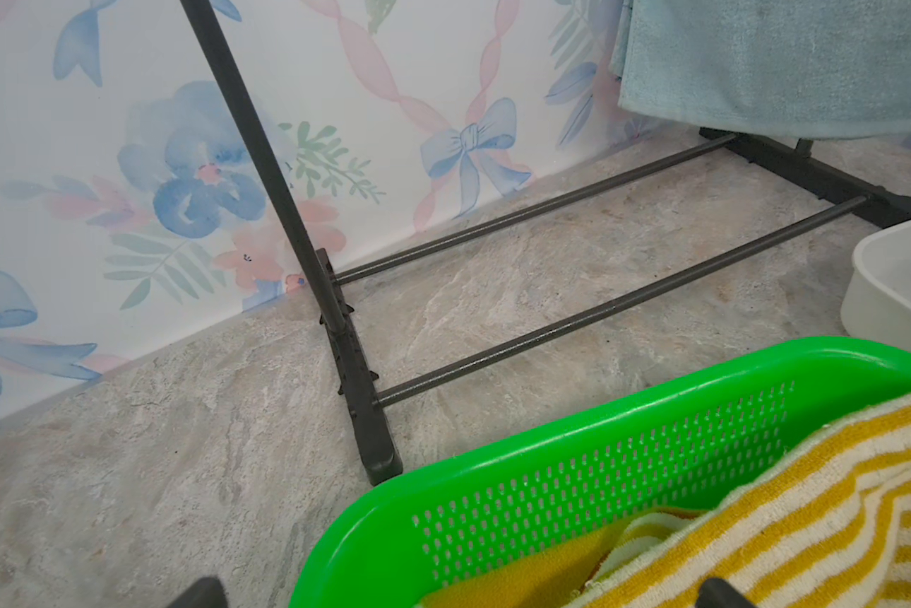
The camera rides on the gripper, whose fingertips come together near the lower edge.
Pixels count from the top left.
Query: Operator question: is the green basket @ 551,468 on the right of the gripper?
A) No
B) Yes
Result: B
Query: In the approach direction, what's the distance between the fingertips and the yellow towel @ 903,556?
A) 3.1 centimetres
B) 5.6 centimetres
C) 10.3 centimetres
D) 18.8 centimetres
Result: C
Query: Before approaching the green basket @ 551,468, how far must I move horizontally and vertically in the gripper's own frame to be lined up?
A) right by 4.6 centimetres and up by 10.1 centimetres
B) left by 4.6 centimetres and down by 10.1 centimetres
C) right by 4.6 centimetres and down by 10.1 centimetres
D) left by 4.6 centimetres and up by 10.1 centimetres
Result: C
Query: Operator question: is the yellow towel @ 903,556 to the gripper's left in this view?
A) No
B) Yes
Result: A
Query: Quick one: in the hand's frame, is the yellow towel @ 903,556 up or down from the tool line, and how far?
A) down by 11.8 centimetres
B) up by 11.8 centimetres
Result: A
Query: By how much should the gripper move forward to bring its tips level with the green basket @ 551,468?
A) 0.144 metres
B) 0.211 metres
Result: A
